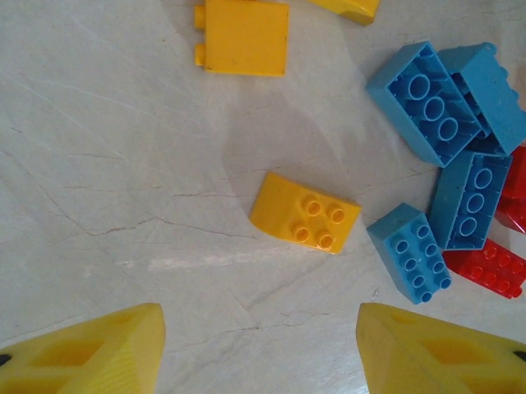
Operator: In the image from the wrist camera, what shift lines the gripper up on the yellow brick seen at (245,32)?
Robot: 0.6 centimetres left, then 7.6 centimetres up.
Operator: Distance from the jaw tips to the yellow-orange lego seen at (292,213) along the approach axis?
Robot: 8.6 centimetres.
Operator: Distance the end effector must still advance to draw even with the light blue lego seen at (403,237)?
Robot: 9.7 centimetres.
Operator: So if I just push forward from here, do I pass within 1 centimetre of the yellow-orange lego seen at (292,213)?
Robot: No.
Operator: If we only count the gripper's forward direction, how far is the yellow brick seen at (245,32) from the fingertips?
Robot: 9.6 centimetres.
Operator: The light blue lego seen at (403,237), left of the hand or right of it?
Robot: Right.
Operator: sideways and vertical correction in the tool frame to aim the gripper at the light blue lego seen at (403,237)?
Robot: 8.8 centimetres right, then 3.5 centimetres down.
